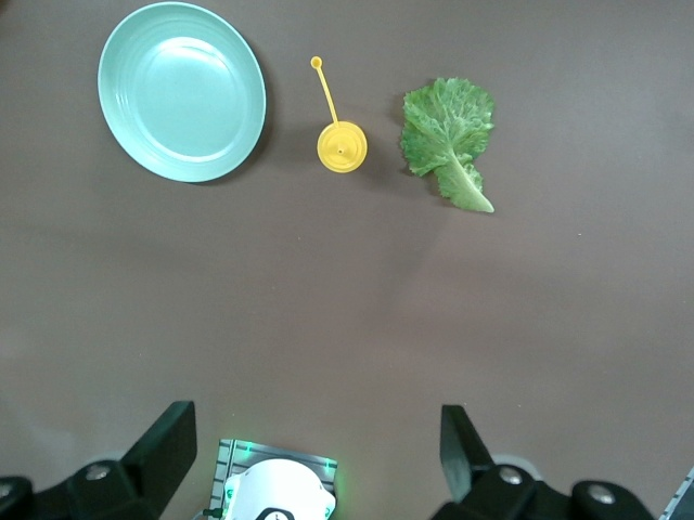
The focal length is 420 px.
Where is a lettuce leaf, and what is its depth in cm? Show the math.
Pixel: (447, 129)
Opposite edges: (446, 79), (447, 197)
Size in the image = √((447 - 446)² + (197 - 79)²) = 118 px
Actual size ≈ 14.0 cm
Depth = focal length · actual size / size in the image = 420 · 14.0 / 118 = 49.8 cm
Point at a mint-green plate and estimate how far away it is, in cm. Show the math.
Pixel: (181, 87)
Opposite edges: (99, 92), (265, 92)
Size in the image = 265 - 99 = 166 px
Actual size ≈ 19.8 cm
Depth = focal length · actual size / size in the image = 420 · 19.8 / 166 = 50.1 cm
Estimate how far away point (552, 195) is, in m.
0.548
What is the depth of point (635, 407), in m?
0.650
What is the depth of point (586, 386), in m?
0.638
